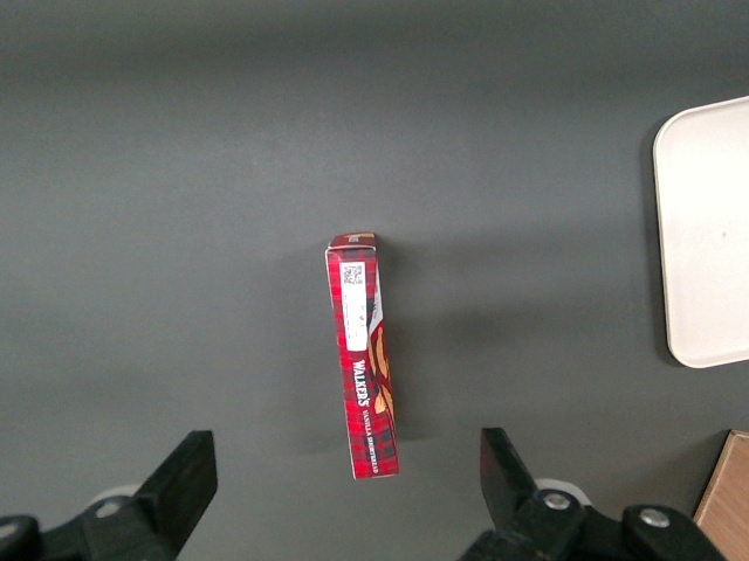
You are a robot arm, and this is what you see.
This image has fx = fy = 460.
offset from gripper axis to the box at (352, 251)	0.7 cm left / 4.6 cm up
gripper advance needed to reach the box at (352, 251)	21.3 cm
